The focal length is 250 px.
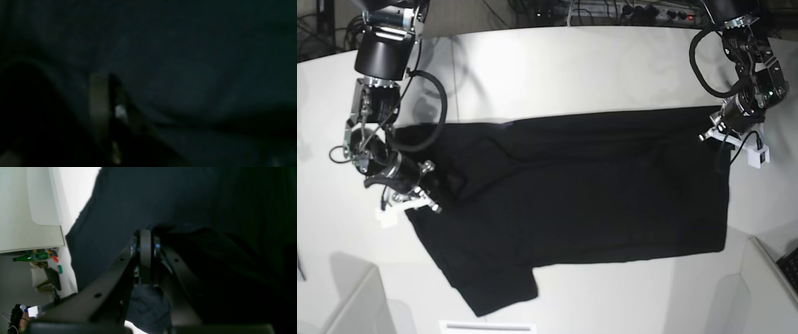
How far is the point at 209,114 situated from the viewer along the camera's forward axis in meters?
0.183

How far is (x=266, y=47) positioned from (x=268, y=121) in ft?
0.180

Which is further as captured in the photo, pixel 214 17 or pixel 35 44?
pixel 214 17

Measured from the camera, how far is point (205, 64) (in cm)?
18.5

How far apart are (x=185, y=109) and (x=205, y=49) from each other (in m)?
0.045

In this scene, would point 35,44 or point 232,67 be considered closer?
point 35,44

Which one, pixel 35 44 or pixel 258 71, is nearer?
pixel 35 44

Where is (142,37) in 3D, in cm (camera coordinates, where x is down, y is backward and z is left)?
(-2.9, -16.5, 0.5)

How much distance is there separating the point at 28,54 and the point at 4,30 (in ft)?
0.054

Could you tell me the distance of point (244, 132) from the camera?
19.7cm

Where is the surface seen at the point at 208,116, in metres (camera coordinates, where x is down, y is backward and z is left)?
(0.022, -0.183, -0.039)

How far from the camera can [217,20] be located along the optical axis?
196mm

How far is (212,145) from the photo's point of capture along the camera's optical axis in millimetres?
182

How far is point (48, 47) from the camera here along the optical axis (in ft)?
0.429

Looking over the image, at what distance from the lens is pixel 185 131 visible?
6.94 inches

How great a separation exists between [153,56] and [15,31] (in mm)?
85

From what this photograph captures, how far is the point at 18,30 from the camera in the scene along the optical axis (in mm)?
121

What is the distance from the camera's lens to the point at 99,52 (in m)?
0.149

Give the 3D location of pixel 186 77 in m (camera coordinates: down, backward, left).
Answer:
(-0.004, -0.177, -0.024)

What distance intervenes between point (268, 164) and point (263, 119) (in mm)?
32

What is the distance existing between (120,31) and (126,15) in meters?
0.011
